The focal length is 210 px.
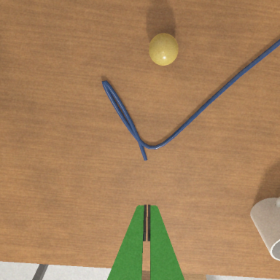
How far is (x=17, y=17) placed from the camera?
0.288 meters

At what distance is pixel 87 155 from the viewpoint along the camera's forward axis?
0.387 metres

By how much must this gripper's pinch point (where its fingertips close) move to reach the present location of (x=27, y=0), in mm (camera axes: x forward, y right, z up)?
(174, -148, 214)

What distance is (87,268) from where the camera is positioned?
206.7cm

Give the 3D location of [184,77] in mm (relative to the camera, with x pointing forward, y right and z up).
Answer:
(311, 67, 96)

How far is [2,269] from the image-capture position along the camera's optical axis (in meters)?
2.120

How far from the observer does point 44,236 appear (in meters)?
0.500

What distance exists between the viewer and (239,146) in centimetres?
36.2

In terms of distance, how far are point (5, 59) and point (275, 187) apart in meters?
0.521

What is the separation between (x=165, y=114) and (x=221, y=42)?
132 mm

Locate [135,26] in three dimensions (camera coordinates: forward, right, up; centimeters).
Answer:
(28.4, -0.6, 15.5)

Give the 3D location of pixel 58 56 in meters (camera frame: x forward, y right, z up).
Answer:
(0.309, -0.118, 0.121)

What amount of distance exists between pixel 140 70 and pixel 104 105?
0.081m

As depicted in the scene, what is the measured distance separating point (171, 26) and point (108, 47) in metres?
0.092

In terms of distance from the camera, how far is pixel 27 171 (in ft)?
1.347

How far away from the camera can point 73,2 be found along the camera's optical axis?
0.276 meters

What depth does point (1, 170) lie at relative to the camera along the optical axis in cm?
41.2

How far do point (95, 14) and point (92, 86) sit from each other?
0.096 meters

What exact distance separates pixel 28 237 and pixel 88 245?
138mm
